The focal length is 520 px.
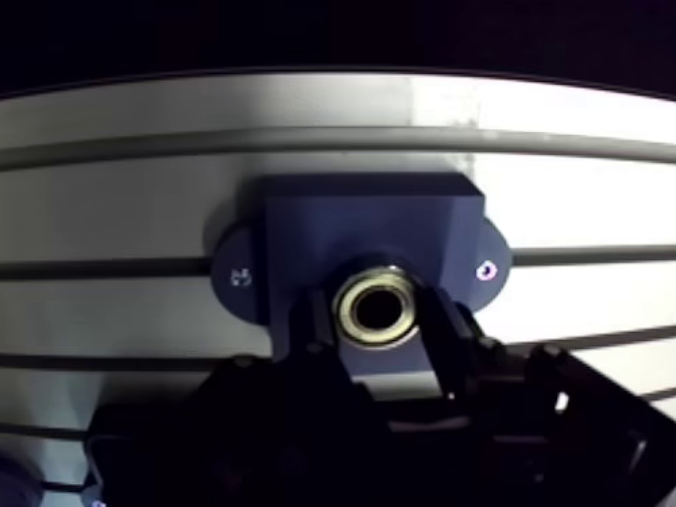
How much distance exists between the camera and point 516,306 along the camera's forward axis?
22.4 centimetres

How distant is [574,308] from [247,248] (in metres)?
0.15

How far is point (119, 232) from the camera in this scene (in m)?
0.19

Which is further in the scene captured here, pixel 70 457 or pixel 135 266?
pixel 70 457

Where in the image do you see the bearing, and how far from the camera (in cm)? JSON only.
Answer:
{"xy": [382, 309], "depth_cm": 18.1}

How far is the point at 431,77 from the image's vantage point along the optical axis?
17.5 cm

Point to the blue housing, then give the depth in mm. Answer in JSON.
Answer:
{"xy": [359, 229], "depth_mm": 174}

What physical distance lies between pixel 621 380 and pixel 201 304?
0.754ft

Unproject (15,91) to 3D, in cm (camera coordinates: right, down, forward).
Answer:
(-12.1, -6.3, 16.2)

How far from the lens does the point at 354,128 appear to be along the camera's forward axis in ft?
0.61

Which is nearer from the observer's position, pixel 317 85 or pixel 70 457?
pixel 317 85

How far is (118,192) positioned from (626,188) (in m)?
0.21

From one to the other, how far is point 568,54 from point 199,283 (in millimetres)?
175

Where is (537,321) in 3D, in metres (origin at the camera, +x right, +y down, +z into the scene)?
(0.094, 0.031, 0.229)

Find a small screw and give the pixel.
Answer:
(483, 267)

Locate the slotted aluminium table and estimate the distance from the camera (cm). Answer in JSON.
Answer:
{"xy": [609, 202], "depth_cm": 20.5}

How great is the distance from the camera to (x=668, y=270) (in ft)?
0.74

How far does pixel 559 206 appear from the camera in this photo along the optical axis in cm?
20.3

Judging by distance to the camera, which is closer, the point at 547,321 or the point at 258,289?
the point at 258,289

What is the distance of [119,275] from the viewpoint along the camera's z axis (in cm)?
20.0

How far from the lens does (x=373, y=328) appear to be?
0.18 m
